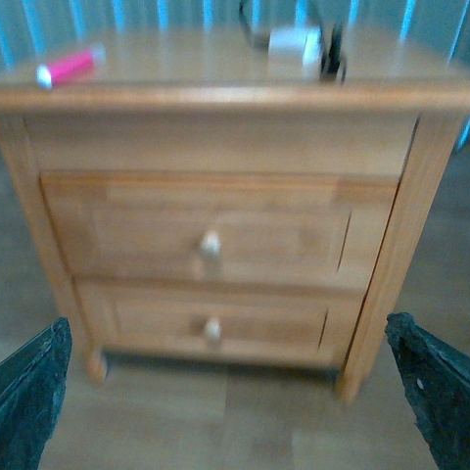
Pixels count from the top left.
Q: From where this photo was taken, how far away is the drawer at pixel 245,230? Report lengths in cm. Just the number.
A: 43.7
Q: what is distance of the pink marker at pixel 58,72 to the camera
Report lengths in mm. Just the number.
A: 382
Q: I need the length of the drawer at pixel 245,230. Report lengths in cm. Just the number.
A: 37.4
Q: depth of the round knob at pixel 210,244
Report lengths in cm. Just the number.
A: 44.3
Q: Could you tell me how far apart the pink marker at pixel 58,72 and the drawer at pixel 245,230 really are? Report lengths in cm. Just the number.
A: 25.2
